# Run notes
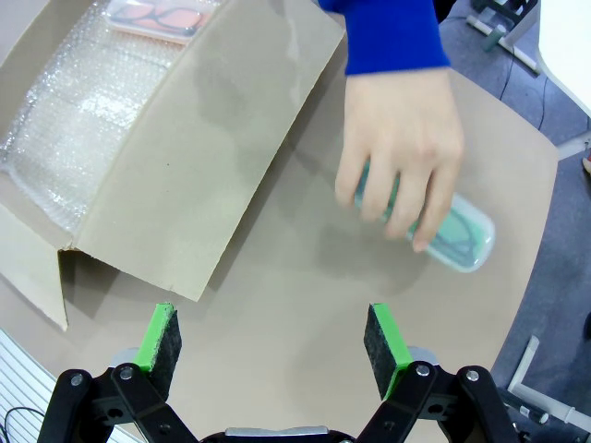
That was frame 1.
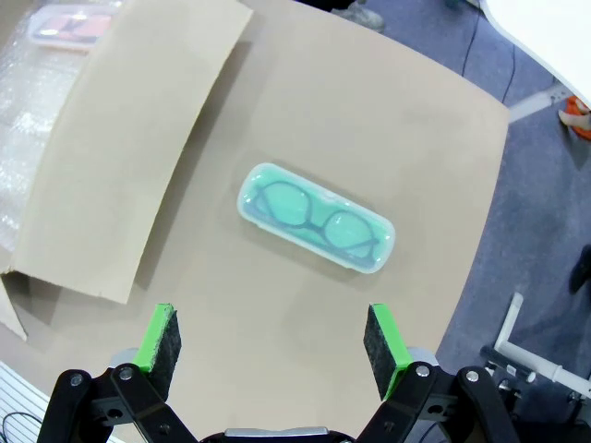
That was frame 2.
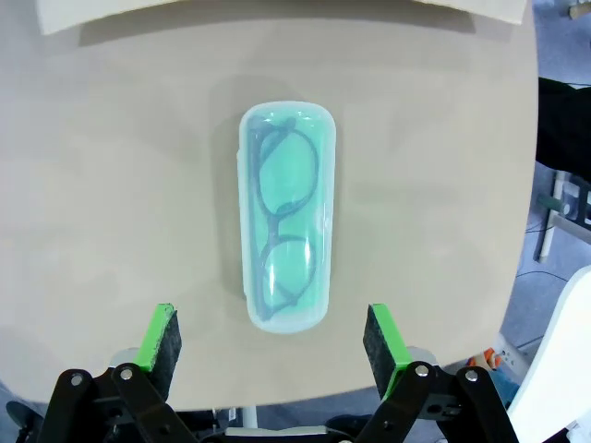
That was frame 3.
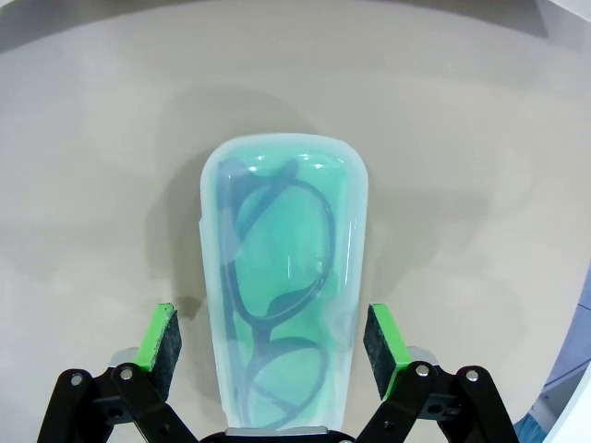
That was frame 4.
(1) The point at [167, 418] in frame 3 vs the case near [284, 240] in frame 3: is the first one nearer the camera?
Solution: Yes.
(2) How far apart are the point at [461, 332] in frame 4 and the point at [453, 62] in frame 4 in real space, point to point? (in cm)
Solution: 15.6
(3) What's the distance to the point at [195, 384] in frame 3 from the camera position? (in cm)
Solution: 28.6
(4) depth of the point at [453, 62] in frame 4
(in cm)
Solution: 13.3
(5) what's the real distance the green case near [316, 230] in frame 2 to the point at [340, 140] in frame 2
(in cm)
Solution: 10.4
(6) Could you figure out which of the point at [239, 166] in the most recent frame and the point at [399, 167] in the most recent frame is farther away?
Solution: point at [399, 167] in the most recent frame
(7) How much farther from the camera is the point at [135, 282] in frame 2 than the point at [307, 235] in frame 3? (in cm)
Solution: 10.7
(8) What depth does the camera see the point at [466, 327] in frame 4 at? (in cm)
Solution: 18.4
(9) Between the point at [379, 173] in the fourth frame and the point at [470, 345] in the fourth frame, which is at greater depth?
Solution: point at [470, 345] in the fourth frame
